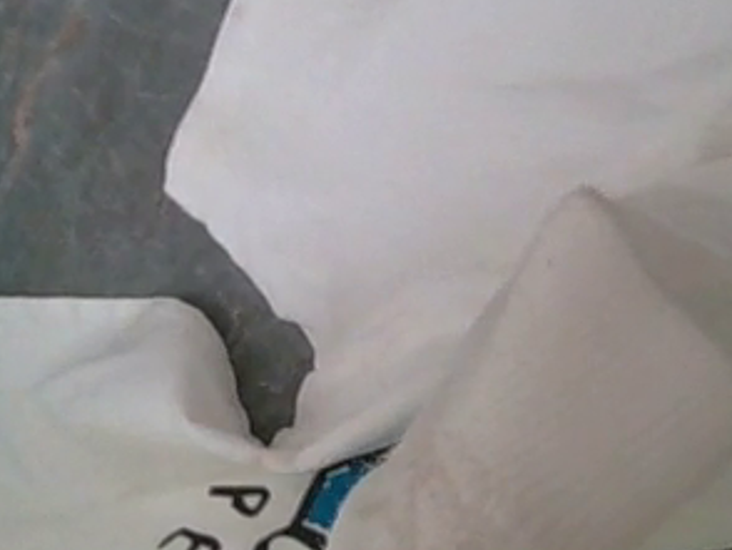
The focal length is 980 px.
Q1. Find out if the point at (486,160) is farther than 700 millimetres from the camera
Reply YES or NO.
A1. NO

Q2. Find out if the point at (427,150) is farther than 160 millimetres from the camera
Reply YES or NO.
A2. YES

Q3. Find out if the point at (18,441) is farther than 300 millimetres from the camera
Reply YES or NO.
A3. YES

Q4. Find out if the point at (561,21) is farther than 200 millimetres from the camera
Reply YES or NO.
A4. YES

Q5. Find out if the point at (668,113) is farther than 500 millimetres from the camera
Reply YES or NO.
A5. NO

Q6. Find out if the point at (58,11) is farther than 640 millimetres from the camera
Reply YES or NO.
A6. NO

